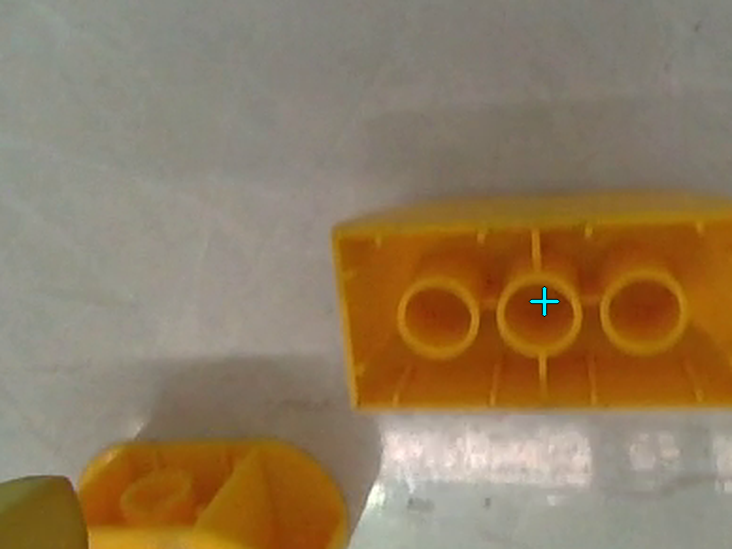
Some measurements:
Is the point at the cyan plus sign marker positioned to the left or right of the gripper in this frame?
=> right
